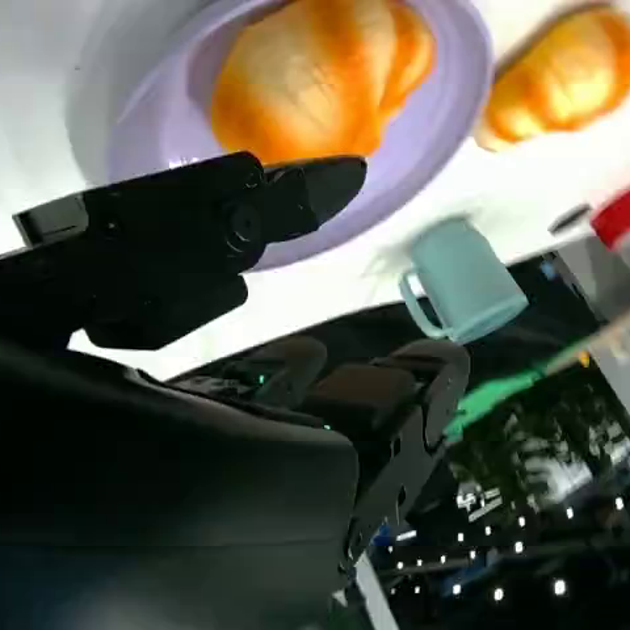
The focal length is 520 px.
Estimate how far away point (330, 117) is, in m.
0.207
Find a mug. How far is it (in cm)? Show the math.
Location: (475, 295)
Edges: (411, 314), (496, 256)
Span in pixels = √((496 - 411)² + (314 - 256)²) = 103 px
True span ≈ 9.3 cm
Distance = focal length · true span / span in pixels = 520 · 9.3 / 103 = 47.0 cm
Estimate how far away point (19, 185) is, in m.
0.217
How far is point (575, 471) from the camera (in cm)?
378.9
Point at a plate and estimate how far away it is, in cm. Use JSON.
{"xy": [163, 130], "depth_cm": 21.9}
